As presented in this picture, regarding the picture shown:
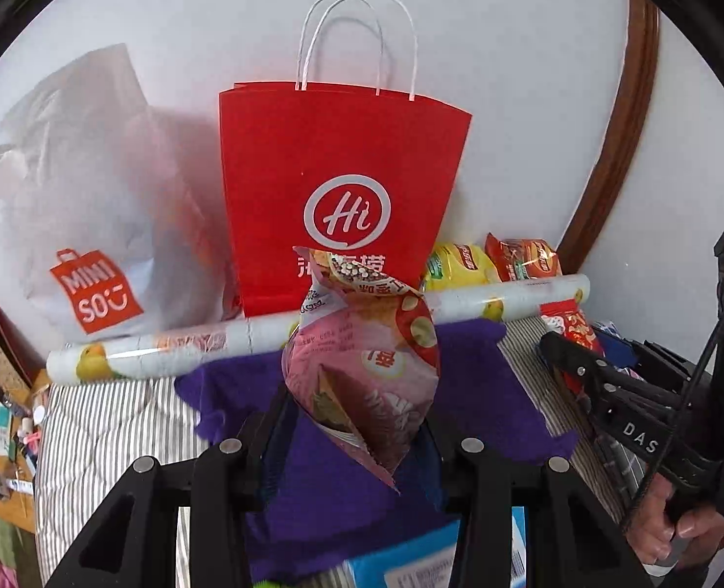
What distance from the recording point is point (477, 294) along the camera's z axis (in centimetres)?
37.4

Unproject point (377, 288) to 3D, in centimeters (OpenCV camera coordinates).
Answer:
(0.5, -0.2, 9.2)

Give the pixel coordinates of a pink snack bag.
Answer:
(364, 369)

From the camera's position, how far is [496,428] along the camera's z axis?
280 mm

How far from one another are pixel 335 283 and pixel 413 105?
213mm

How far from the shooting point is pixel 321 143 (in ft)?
0.737

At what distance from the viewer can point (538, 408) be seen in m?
0.324

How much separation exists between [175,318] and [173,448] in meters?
0.135

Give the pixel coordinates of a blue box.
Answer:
[429, 573]

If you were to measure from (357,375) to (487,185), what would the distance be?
0.474 metres

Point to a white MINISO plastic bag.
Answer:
[85,216]

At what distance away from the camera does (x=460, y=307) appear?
36.0 cm

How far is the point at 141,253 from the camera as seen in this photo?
20.7 centimetres

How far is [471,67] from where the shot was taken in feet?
0.984

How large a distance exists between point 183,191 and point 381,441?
0.980 feet

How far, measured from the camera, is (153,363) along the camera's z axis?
24.5 centimetres

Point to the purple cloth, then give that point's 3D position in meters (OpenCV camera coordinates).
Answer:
(336, 501), at (-0.021, 0.180, 0.217)

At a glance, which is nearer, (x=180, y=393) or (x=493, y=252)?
(x=180, y=393)

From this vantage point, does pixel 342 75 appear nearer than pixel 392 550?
No

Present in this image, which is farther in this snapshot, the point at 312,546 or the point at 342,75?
the point at 342,75

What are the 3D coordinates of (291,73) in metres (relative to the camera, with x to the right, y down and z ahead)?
(-0.075, -0.249, 0.262)

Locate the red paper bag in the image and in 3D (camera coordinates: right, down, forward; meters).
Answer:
(340, 188), at (-0.019, -0.096, 0.259)
